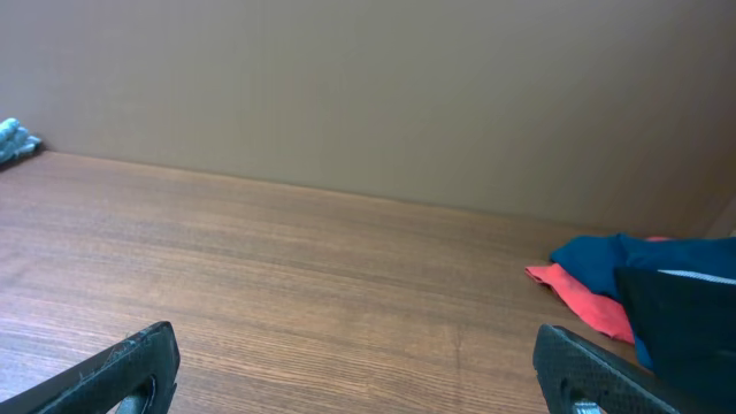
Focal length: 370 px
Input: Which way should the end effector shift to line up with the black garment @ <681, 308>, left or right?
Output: right
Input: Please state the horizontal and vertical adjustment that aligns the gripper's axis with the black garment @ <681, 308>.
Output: right 30.1 cm, down 16.4 cm
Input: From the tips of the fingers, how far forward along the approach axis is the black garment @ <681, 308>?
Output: 21.0 cm
